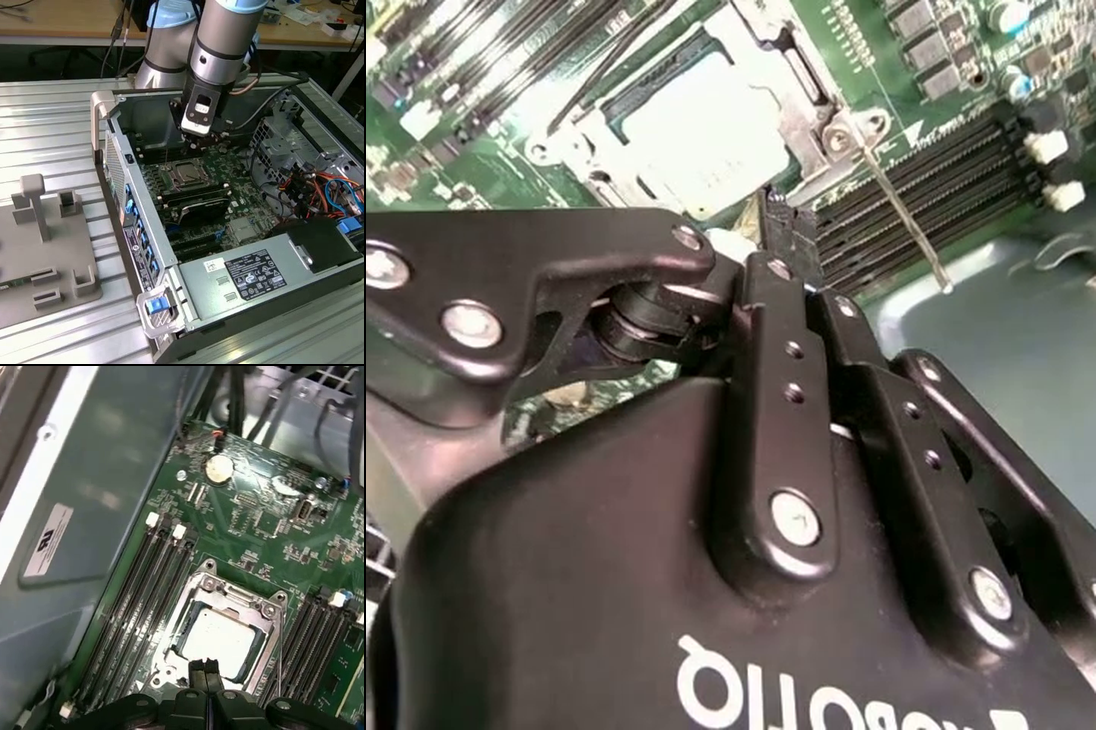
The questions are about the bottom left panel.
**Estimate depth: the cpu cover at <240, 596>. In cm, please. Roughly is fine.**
21cm.

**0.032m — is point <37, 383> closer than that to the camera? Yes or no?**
No.

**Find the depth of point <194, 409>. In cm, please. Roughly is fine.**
24cm.

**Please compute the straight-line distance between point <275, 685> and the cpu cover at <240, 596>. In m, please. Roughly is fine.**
0.07m.

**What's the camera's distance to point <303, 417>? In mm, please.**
238mm.

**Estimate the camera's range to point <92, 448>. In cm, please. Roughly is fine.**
12cm.

